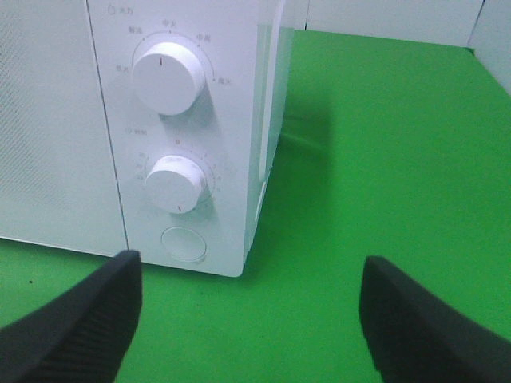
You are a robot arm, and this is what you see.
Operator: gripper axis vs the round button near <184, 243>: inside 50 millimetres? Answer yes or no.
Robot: No.
